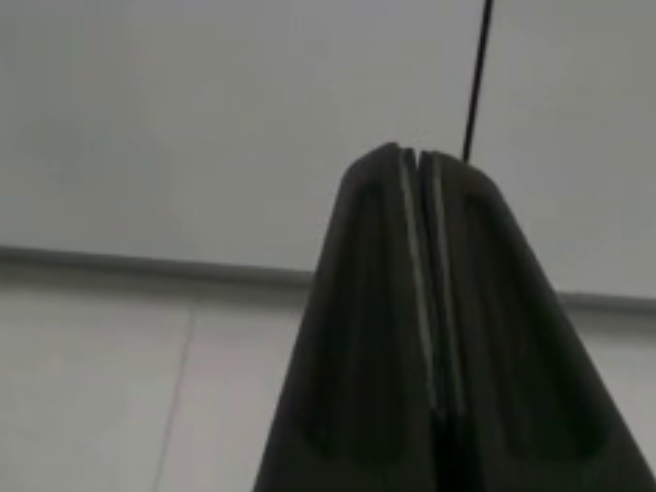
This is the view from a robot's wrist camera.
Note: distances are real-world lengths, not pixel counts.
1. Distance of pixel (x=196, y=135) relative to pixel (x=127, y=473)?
11.6 inches
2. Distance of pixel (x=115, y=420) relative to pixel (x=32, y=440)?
2.7 inches
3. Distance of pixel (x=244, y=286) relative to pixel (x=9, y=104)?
11.6 inches
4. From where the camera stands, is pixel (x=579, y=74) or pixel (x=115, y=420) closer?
pixel (x=579, y=74)
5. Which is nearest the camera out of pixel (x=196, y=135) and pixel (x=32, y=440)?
pixel (x=196, y=135)
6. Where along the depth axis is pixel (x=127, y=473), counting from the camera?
28.9 inches
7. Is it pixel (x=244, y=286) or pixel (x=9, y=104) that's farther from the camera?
pixel (x=244, y=286)
